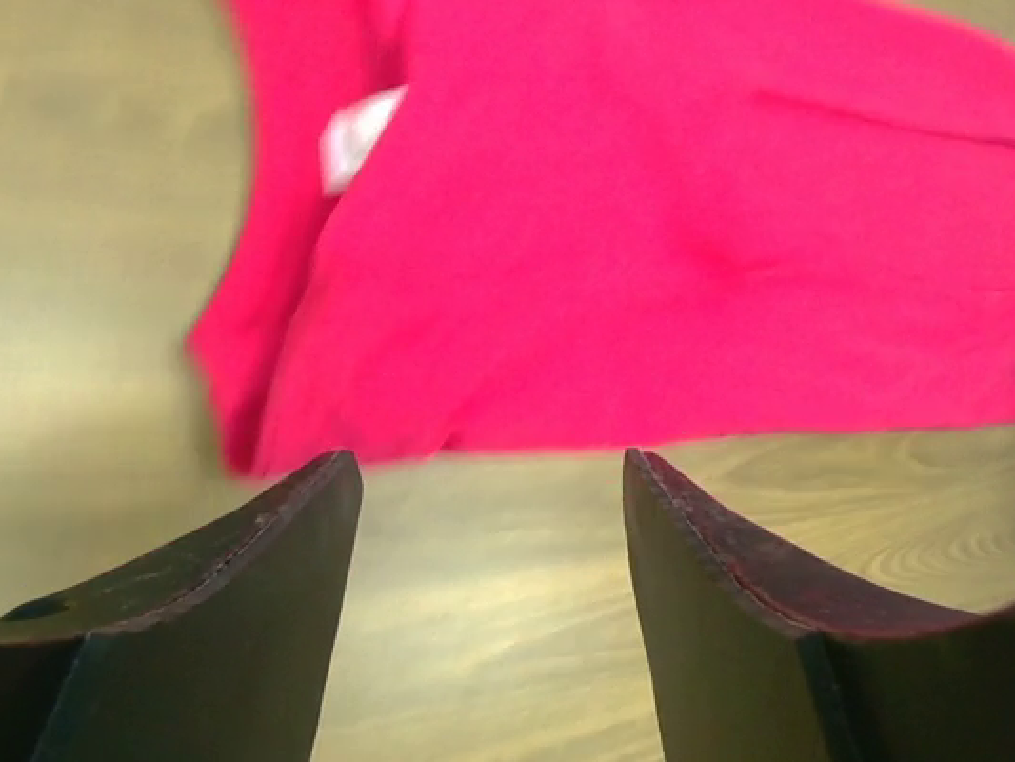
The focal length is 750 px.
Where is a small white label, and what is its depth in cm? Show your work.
Position in the image: (355, 126)
Edge pixels: (330, 118), (374, 145)
Size in pixels = sqrt((374 - 330)**2 + (145 - 118)**2) = 52 px
Physical size ~ 2.0 cm
Depth = focal length * physical size / size in pixels = 750 * 2.0 / 52 = 28.8 cm
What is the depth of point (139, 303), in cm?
25.3
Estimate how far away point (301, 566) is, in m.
0.11
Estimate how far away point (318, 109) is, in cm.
28.4
